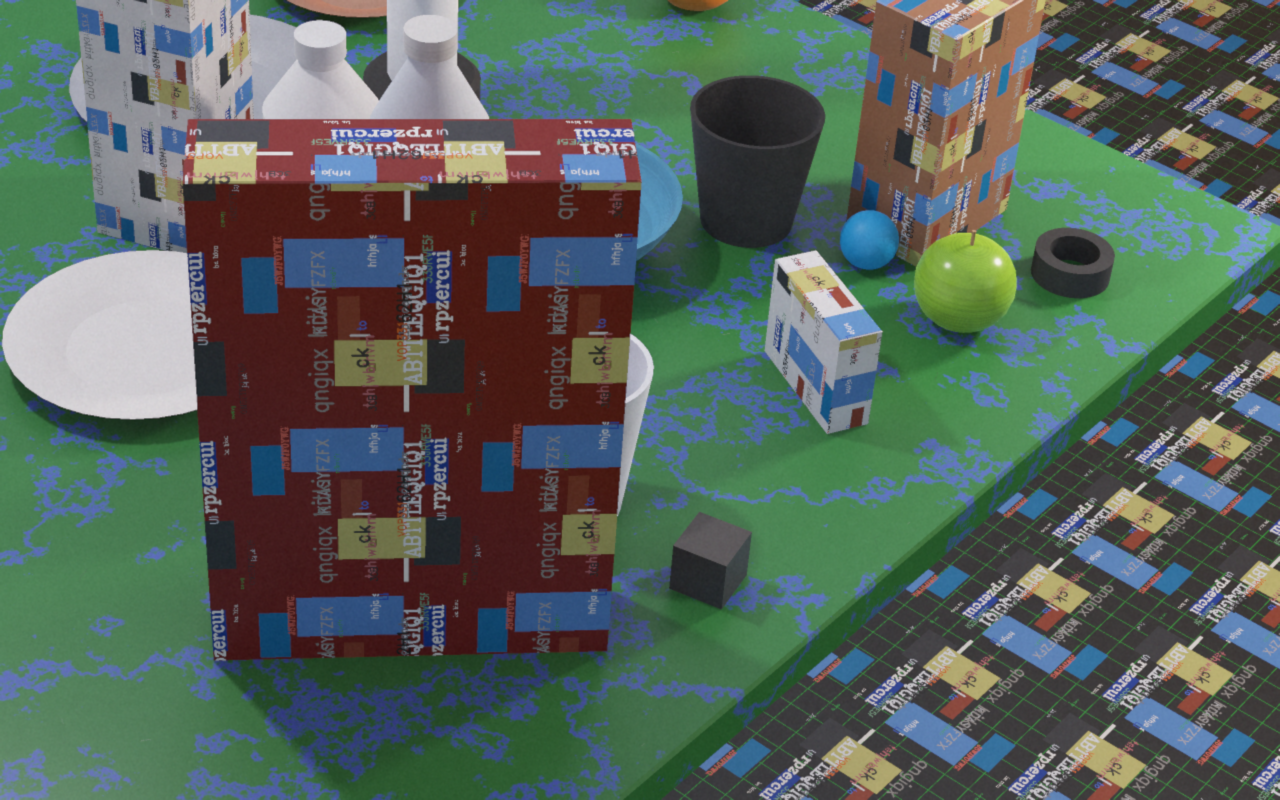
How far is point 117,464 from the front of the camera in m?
1.404

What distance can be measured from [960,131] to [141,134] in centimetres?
49.9

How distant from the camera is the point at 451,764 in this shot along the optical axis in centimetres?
124.5

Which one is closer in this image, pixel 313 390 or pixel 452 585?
pixel 313 390

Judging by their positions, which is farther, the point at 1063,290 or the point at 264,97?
the point at 264,97

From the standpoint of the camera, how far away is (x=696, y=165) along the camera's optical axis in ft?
5.212

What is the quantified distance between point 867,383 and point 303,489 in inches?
14.82

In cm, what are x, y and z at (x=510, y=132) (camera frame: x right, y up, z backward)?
(-5.9, 12.3, -114.9)

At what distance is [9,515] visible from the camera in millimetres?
1366

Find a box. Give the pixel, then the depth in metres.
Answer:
(822, 341), 1.440 metres

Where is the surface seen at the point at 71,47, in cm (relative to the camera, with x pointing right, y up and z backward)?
(-39.4, 24.4, -173.9)

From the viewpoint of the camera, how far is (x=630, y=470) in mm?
1427

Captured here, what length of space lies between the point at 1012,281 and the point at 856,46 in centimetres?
34.3

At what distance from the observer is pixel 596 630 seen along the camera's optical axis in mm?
1301

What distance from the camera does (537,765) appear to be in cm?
124.8

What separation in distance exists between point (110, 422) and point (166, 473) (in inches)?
2.22

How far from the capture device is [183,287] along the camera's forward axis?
1.519 m

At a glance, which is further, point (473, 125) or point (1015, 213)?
point (1015, 213)
